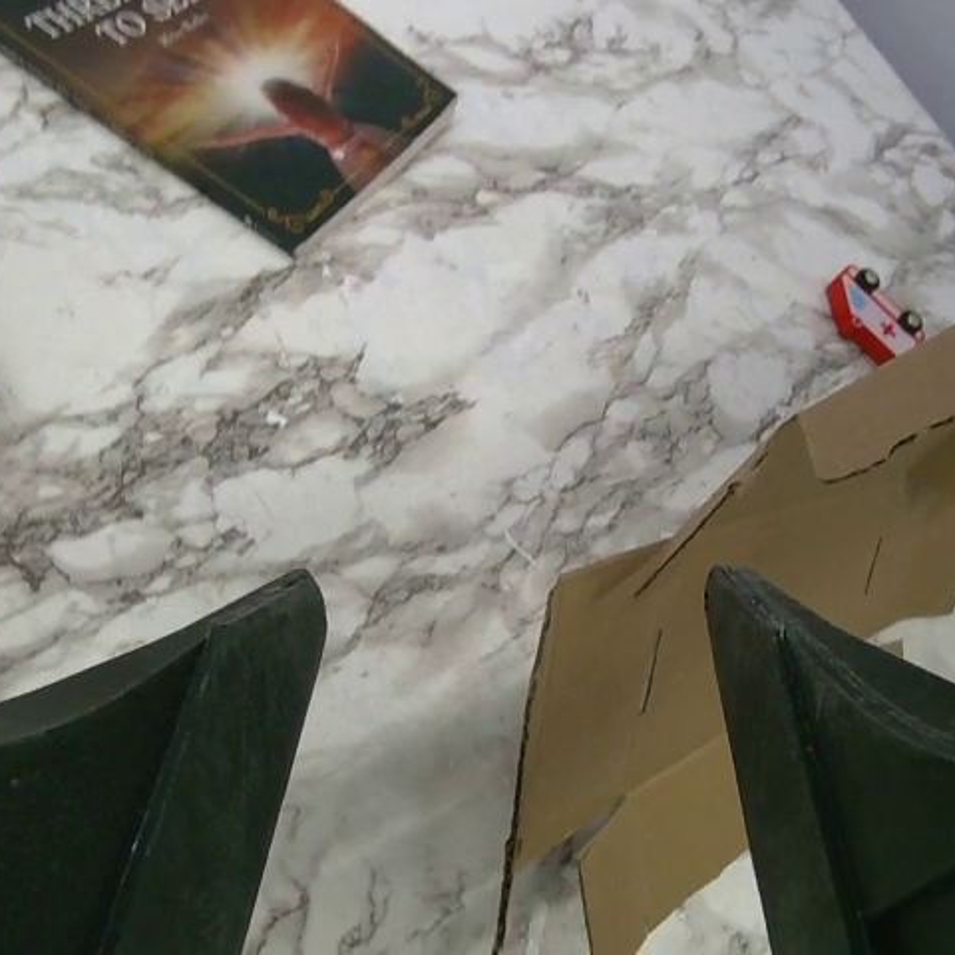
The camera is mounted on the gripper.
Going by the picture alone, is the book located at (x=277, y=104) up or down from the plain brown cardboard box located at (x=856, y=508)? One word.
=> up
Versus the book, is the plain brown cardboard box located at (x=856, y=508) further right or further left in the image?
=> right
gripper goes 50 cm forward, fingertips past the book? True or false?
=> true
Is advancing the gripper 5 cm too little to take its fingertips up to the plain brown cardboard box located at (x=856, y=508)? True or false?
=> true
